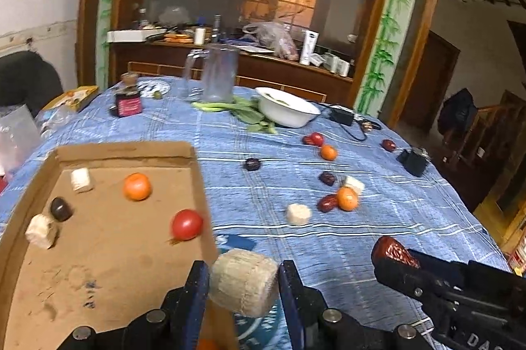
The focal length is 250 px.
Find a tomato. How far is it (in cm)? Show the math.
Location: (186, 222)
Opposite edges: (171, 224), (202, 224)
Span in the image = 202 − 171 = 31 px
Real span ≈ 3.1 cm
Depth = focal length × real span ÷ span in the image = 250 × 3.1 ÷ 31 = 25.0 cm
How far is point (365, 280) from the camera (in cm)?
25.1
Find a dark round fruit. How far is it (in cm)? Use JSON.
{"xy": [253, 164], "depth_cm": 37.0}
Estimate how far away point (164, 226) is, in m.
0.259
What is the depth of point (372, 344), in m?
0.065
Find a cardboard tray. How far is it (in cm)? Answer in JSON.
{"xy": [113, 244], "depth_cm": 22.4}
